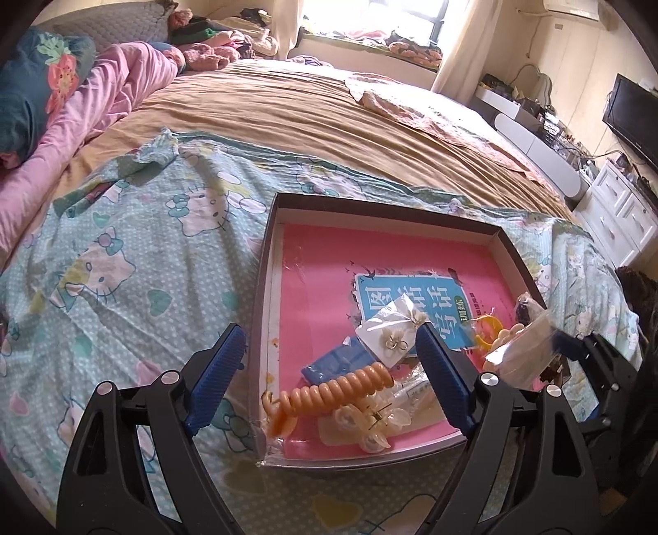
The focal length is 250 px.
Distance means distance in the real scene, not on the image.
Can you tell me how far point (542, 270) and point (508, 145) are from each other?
0.95 meters

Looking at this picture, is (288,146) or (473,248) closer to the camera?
(473,248)

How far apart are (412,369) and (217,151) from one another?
0.39 metres

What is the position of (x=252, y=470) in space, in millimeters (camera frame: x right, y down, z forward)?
(-49, 133, 116)

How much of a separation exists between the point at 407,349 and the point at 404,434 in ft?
0.22

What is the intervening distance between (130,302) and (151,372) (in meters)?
0.07

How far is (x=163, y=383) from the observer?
0.06m

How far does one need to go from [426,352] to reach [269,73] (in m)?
1.21

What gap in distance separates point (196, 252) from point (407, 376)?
21.4 cm

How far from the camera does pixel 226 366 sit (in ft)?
0.30

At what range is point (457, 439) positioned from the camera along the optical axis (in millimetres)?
119

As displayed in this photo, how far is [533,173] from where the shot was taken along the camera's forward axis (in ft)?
2.31

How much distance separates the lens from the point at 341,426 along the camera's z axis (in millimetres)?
135

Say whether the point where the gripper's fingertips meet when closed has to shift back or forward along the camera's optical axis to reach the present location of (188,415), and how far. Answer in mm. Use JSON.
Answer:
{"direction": "back", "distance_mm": 73}

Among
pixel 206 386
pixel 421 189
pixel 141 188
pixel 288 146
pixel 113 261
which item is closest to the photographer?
pixel 206 386

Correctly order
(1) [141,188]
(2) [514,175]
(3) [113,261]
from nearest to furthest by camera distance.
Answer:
(3) [113,261] < (1) [141,188] < (2) [514,175]

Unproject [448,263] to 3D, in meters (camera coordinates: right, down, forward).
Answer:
(0.141, 0.001, 0.275)

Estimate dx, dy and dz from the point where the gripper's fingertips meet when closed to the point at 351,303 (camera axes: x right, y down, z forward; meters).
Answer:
(0.020, 0.000, 0.084)

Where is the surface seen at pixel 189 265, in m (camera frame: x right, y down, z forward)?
(-0.129, 0.002, 0.211)

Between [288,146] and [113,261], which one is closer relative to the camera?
[113,261]

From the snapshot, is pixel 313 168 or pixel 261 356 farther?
pixel 313 168

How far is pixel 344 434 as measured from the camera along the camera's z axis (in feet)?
0.47

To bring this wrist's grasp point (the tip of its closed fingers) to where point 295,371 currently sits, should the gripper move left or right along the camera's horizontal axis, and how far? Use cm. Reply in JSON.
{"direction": "left", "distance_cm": 2.3}

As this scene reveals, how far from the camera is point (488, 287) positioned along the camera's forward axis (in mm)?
263

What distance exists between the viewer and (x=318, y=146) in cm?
41.5

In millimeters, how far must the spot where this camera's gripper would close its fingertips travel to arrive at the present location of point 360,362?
46

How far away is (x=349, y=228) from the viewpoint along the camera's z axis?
276mm
